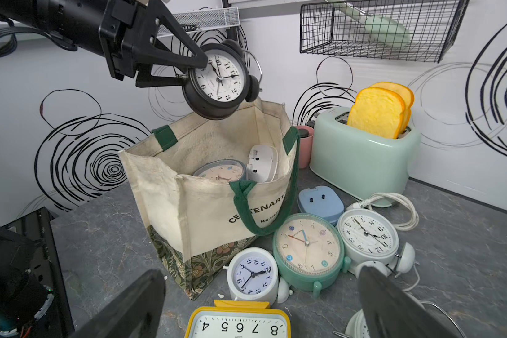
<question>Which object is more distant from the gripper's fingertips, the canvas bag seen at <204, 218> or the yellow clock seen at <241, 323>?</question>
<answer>the yellow clock</answer>
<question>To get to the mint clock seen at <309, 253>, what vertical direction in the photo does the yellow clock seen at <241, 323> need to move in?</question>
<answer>up</answer>
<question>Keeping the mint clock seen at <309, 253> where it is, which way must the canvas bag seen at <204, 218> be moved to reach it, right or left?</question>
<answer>right</answer>
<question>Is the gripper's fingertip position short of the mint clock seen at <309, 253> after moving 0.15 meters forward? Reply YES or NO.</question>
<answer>YES</answer>
